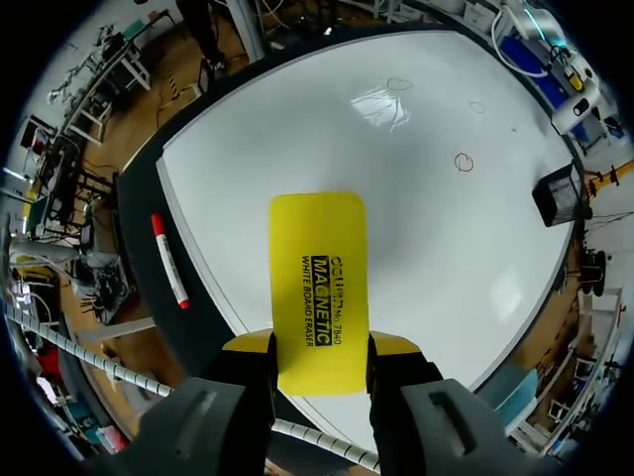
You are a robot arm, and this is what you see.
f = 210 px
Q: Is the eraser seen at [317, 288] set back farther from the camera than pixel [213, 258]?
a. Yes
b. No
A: b. No
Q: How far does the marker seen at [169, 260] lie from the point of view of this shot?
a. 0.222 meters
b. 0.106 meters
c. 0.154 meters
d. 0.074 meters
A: a. 0.222 meters
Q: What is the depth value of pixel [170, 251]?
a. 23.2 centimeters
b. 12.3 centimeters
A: a. 23.2 centimeters
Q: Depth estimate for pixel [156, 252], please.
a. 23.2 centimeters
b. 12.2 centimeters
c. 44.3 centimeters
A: a. 23.2 centimeters
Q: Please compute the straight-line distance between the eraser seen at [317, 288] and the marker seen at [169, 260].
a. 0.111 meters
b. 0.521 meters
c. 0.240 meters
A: c. 0.240 meters
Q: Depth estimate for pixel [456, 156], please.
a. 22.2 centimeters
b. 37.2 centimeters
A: a. 22.2 centimeters
